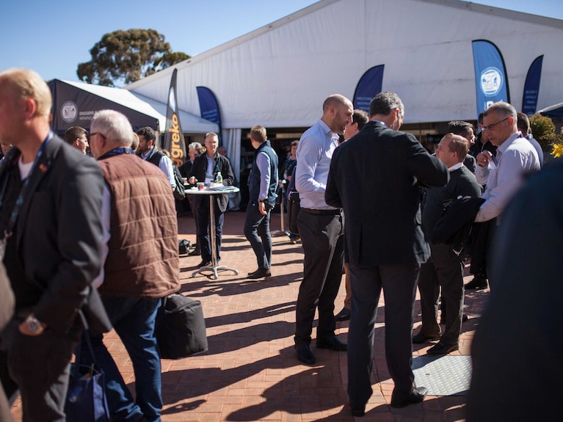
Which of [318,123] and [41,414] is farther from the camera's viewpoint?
[318,123]

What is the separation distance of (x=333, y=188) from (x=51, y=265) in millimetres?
2172

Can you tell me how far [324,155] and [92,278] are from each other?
2.56 m

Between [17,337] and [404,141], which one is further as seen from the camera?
[404,141]

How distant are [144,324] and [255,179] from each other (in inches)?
164

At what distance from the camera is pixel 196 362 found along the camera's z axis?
413cm

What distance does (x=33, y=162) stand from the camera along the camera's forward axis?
6.86 feet

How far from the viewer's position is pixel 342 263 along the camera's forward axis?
4.34 meters

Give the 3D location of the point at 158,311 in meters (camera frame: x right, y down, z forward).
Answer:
(-0.76, 0.62, 2.97)

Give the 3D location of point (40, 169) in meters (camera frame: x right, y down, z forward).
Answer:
(-1.03, -0.18, 2.04)

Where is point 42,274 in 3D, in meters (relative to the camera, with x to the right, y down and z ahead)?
(-1.00, 0.27, 2.00)

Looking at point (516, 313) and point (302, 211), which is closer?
point (516, 313)

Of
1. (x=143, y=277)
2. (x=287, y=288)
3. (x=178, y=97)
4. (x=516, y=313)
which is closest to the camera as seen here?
(x=516, y=313)

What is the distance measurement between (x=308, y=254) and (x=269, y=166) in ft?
8.67

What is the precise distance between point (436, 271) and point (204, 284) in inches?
136

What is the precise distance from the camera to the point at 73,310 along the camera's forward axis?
6.63 feet

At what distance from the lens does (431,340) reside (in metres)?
4.46

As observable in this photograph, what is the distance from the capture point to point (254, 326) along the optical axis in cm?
501

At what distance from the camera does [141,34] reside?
40.7 meters

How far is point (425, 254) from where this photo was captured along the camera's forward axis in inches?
126

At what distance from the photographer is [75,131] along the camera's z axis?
5.11 m

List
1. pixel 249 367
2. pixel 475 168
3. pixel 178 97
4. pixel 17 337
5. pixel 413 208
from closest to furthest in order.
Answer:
pixel 17 337
pixel 413 208
pixel 249 367
pixel 475 168
pixel 178 97

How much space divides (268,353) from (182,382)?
85 centimetres
